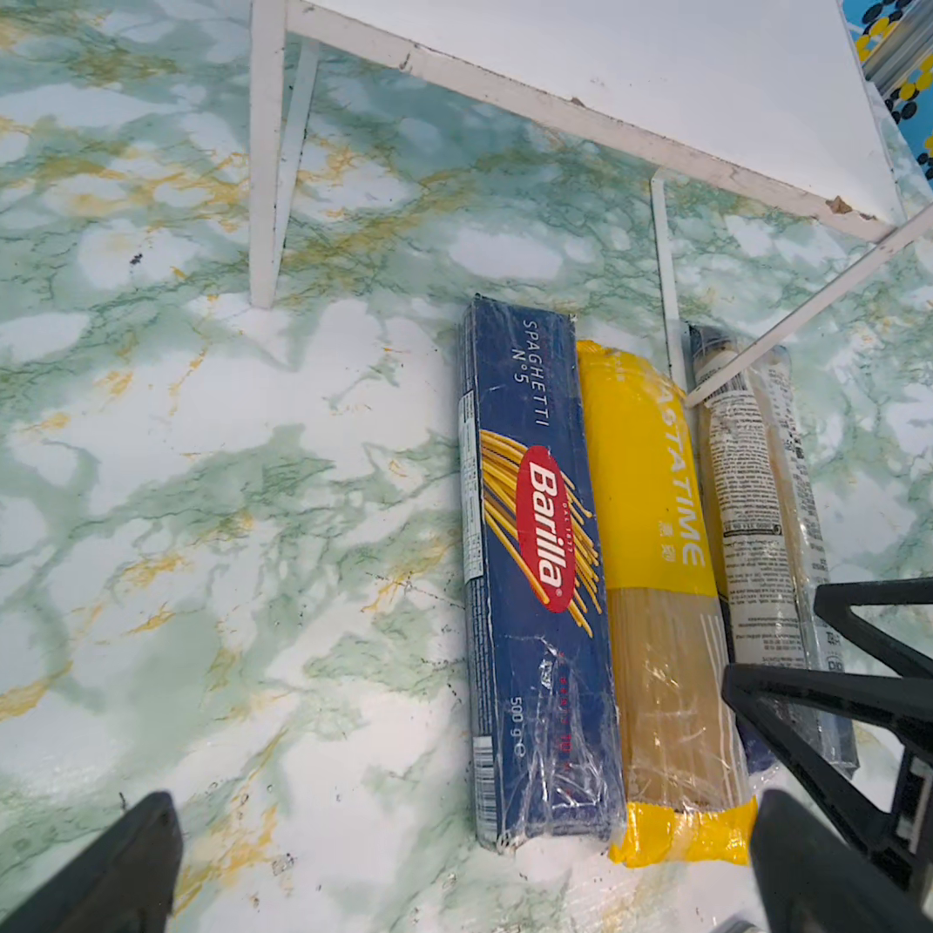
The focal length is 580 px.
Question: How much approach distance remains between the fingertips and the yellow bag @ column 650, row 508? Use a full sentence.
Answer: Depth-wise, along the approach, the yellow bag @ column 650, row 508 lies in front of the fingers by 231 mm.

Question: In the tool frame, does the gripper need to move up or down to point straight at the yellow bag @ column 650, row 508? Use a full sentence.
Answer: To aim directly at the yellow bag @ column 650, row 508, the end effector must shift, in its own frame, down.

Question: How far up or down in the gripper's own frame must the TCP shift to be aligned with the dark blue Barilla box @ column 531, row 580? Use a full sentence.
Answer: The TCP, moving up or down in the gripper's own frame to center on the dark blue Barilla box @ column 531, row 580, needs to go 76 mm down.

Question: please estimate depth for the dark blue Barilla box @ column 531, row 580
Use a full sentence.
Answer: Along the camera's viewing axis, the dark blue Barilla box @ column 531, row 580 is 281 mm out.

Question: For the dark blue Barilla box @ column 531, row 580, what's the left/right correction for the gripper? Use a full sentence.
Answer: Measured left/right from the fingertips, the dark blue Barilla box @ column 531, row 580 sits 36 mm to the right.

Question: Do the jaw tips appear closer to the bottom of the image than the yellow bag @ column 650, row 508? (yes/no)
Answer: Yes.

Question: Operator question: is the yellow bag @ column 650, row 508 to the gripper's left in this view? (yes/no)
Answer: No

